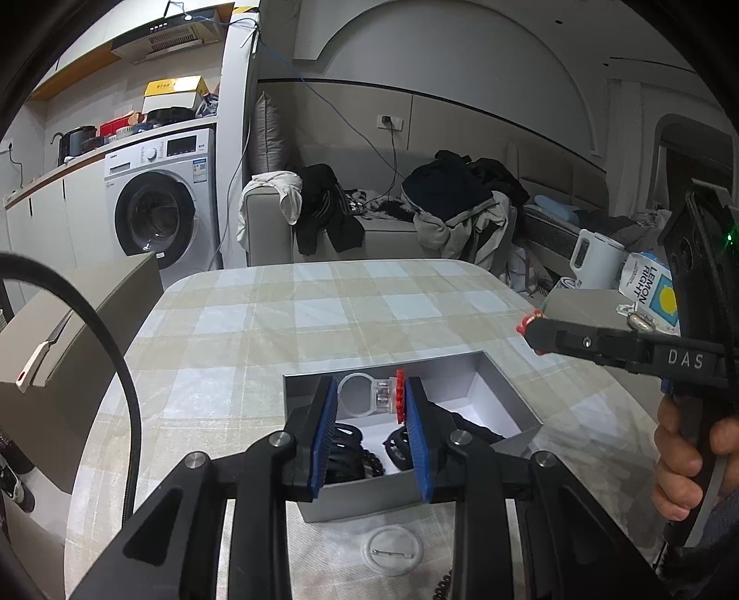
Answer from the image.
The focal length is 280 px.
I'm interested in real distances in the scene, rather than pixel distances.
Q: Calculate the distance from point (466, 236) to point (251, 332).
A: roughly 115.2cm
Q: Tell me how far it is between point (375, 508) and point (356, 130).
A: roughly 190.1cm
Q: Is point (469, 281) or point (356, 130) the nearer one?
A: point (469, 281)
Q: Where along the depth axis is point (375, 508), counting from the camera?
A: roughly 16.8cm
